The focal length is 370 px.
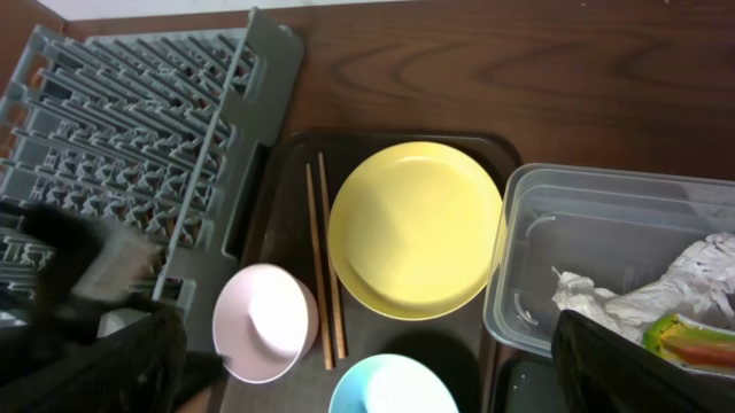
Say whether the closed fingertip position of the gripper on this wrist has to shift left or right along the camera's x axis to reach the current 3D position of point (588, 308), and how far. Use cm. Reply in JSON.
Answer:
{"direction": "right", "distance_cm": 18.5}

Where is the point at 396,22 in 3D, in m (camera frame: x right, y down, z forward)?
(0.043, -0.238, 0.484)

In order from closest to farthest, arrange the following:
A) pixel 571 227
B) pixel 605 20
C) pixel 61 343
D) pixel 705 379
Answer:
pixel 61 343, pixel 705 379, pixel 571 227, pixel 605 20

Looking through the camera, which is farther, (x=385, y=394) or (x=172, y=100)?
(x=172, y=100)

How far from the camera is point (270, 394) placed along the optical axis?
1.352ft

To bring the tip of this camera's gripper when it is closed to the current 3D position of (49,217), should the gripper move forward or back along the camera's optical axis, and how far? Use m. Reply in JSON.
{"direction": "forward", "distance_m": 0.126}

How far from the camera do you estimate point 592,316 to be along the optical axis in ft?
0.988

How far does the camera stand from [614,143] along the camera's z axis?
35.2 centimetres

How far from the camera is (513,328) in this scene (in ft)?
1.091

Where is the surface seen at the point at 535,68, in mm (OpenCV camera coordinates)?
(185, -148, 400)

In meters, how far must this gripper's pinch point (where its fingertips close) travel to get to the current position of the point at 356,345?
0.317

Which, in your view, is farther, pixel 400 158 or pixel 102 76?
pixel 102 76

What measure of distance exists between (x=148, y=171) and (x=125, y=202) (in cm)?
5.9

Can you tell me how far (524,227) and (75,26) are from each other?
3.186ft

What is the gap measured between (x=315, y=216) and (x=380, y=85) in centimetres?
18.3

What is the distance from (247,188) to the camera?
474mm

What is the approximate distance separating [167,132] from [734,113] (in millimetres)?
676

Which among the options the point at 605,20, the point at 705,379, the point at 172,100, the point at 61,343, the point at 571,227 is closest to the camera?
the point at 61,343

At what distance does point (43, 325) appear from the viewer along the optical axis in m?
0.212

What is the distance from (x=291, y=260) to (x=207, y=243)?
0.323ft

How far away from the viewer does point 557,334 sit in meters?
0.094

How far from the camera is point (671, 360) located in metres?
0.270

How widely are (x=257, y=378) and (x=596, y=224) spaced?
0.359 metres

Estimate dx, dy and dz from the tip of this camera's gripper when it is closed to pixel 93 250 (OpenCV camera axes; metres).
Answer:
(-0.153, -0.009, 0.114)

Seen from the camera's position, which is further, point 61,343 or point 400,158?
point 400,158

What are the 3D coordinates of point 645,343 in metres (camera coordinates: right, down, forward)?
(0.214, 0.106, 0.280)

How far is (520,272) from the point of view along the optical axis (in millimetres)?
346
